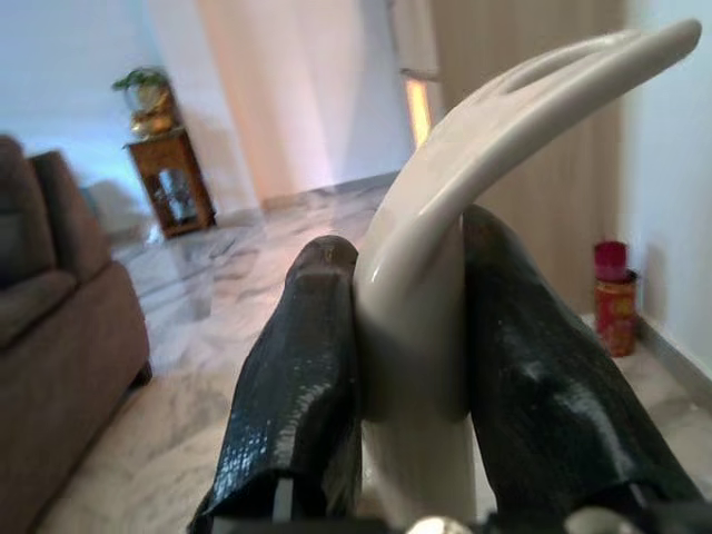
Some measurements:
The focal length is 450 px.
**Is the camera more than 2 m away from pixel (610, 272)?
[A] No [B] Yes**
A

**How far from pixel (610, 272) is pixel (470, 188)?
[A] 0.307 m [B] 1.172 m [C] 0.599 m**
B

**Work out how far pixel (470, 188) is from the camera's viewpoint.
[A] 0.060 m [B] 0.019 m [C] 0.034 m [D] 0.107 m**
A

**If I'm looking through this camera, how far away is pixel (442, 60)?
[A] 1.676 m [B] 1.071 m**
B

